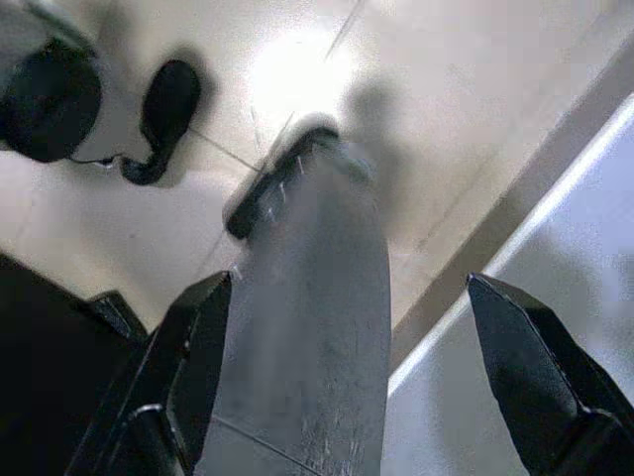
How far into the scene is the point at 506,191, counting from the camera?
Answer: Close to 64.2 cm.
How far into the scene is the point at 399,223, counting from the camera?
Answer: Close to 68.5 cm.
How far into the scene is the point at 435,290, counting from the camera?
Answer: Close to 68.4 cm.
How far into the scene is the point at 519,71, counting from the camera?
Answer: Close to 60.2 cm.
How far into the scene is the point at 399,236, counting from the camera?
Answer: Close to 69.3 cm.
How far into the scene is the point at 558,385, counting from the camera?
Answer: Close to 7.3 cm.
